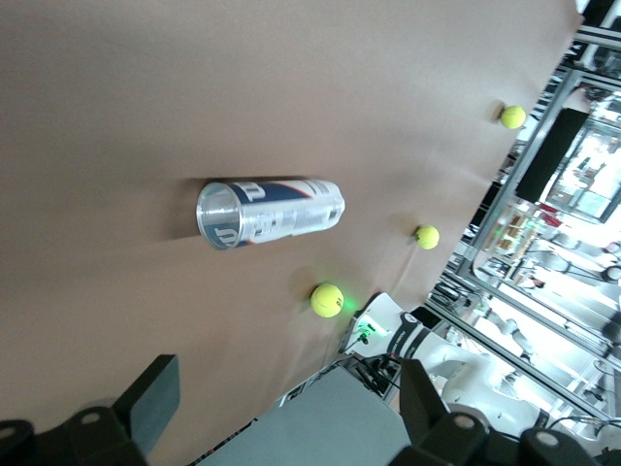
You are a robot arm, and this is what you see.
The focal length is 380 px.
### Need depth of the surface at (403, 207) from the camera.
I'd say 36.6 inches.

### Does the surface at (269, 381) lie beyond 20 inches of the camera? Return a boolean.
true

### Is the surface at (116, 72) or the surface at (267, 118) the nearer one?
The surface at (116, 72) is the nearer one.

